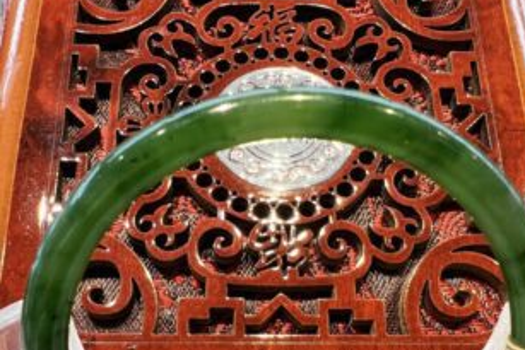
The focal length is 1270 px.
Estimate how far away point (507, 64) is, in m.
0.260
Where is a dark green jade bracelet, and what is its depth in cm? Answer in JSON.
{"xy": [253, 127], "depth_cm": 16.7}
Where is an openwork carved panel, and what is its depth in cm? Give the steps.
Position in the image: (272, 192)
Edge pixels: (81, 7), (495, 318)
Size in pixels = sqrt((495 - 81)^2 + (318 - 7)^2) = 518 px
Real size ≈ 10.1 cm
Distance = focal length * real size / size in pixels = 1270 * 10.1 / 518 = 24.8 cm
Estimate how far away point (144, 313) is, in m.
0.234
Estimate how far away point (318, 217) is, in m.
0.245
